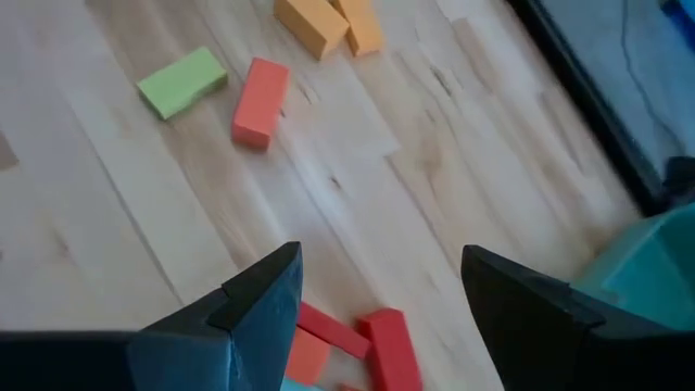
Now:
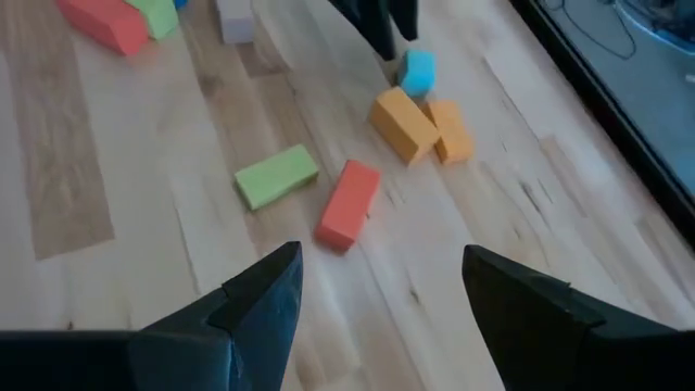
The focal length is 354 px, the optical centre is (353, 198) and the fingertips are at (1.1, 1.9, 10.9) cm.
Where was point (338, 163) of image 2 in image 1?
[246, 63]
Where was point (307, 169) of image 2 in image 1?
[215, 72]
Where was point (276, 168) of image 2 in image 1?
[181, 74]
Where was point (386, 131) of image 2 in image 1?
[292, 25]
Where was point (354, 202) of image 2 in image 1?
[265, 100]
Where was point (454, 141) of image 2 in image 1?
[364, 31]
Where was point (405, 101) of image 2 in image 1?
out of view
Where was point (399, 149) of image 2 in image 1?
[307, 43]
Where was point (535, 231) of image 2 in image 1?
[447, 115]
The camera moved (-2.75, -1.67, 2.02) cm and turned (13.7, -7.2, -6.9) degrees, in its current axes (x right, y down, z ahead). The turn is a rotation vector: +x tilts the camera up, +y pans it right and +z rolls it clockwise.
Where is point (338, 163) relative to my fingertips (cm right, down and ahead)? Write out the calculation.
Match in image 1: (246, 63)
Lens distortion: small
Without the rotation = (246, 63) rotated by (-13.7, 7.2, 6.9) degrees = (309, 147)
Disparity in x = 309 - 338 = -29 px
Pixels from centre = 309 - 353 = -44 px
Depth = (focal length × move right - pixels from centre × move ahead) / disparity = (354 × (-2.75) - (-44) × 2.02) / (-29) = (-973.5 - (-88.88)) / (-29) = -884.62 / (-29) = 30.5 cm
Right of the camera = (x - centre x) × depth / focal length = (338 - 353) × 30.5 / 354 = -1.3 cm
Down from the camera = (y - centre y) × depth / focal length = (163 - 198) × 30.5 / 354 = -3.0 cm
From the fingertips = (right, down, depth) - fingertips = (-1.3, -3.0, 30.5) - (1.1, 1.9, 10.9) = (-2.4, -4.9, 19.6) cm
Would closing now pinch that exact spot? no
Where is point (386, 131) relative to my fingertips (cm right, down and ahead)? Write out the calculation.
Match in image 1: (292, 25)
Lens distortion: small
Without the rotation = (292, 25) rotated by (-13.7, 7.2, 6.9) degrees = (355, 119)
Disparity in x = 355 - 386 = -31 px
Pixels from centre = 355 - 353 = 2 px
Depth = (focal length × move right - pixels from centre × move ahead) / disparity = (354 × (-2.75) - 2 × 2.02) / (-31) = (-973.5 - 4.04) / (-31) = -977.54 / (-31) = 31.5 cm
Right of the camera = (x - centre x) × depth / focal length = (386 - 353) × 31.5 / 354 = 2.9 cm
Down from the camera = (y - centre y) × depth / focal length = (131 - 198) × 31.5 / 354 = -6.0 cm
From the fingertips = (right, down, depth) - fingertips = (2.9, -6.0, 31.5) - (1.1, 1.9, 10.9) = (1.8, -7.9, 20.6) cm
Would closing now pinch that exact spot? no
